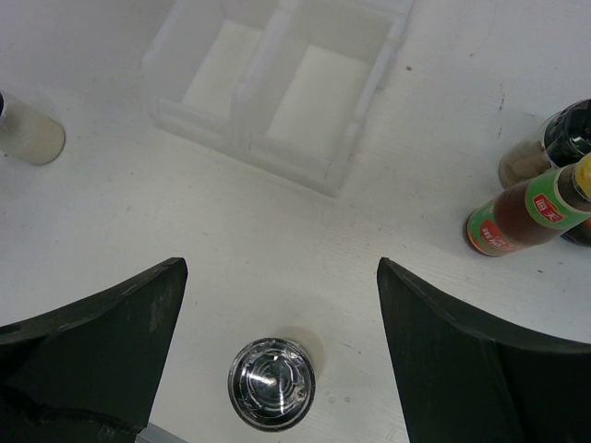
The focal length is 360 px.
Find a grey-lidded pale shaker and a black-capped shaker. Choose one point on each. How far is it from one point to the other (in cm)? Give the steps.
Grey-lidded pale shaker: at (270, 382), depth ≈ 24.8 cm
Black-capped shaker: at (565, 137), depth ≈ 28.4 cm
Offset across the image ≈ 29.2 cm
Depth offset = 28.4 − 24.8 = 3.6 cm
Total distance = √(offset across the image² + depth offset²) = √(29.2² + 3.6²) = 29.4 cm
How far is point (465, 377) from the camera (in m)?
0.074
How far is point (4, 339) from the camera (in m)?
0.068
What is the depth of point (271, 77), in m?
0.379
